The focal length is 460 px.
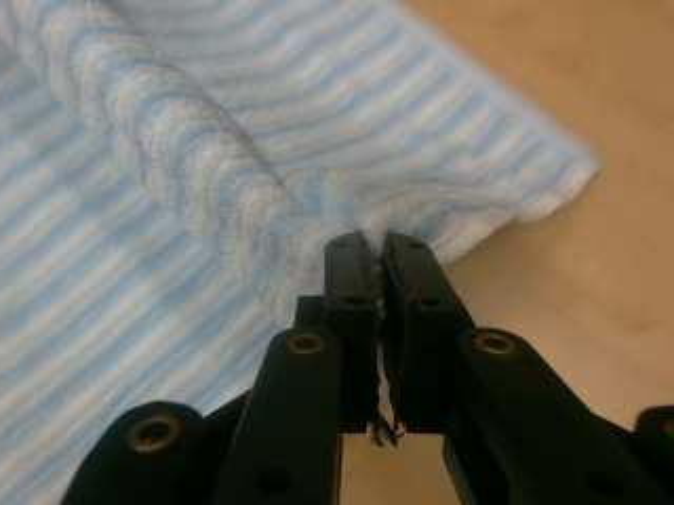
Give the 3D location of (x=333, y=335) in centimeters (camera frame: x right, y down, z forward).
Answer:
(-0.1, 1.4, 7.5)

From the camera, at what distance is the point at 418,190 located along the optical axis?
0.620 ft

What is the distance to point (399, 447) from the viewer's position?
0.553ft

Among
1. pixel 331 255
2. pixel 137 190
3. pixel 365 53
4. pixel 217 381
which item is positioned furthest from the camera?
pixel 365 53

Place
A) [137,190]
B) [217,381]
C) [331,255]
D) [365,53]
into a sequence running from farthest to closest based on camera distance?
[365,53] → [137,190] → [217,381] → [331,255]

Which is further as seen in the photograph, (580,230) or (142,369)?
(580,230)

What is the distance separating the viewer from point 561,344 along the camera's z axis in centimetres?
18.6

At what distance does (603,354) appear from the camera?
185 millimetres

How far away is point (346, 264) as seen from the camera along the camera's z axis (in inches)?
3.87

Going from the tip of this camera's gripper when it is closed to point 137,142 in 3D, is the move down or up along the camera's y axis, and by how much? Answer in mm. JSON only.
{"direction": "up", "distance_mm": 51}

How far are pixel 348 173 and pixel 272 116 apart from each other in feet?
0.168

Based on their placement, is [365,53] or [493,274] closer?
[493,274]

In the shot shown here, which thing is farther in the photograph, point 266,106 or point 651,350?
point 266,106

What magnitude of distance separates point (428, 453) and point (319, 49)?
19.1 centimetres

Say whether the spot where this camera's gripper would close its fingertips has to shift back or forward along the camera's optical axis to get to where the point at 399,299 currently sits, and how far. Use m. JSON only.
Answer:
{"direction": "back", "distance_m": 0.025}

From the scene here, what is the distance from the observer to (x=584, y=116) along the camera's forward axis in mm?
224

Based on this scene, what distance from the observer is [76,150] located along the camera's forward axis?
201 mm

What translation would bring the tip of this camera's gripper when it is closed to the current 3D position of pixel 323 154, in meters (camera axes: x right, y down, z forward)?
(-0.013, -0.051, 0.094)

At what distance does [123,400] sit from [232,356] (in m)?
0.043

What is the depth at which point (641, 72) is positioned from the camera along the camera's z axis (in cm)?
23.6

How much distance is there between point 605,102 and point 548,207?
0.071 meters

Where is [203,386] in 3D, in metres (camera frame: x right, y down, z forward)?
(-0.050, 0.050, 0.171)

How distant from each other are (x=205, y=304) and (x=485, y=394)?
138 mm

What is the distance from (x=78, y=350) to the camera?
0.174 m

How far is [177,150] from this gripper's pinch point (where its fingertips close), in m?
0.102

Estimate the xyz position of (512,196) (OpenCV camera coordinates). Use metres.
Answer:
(0.078, -0.025, 0.204)

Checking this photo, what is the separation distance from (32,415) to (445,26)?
0.841 ft
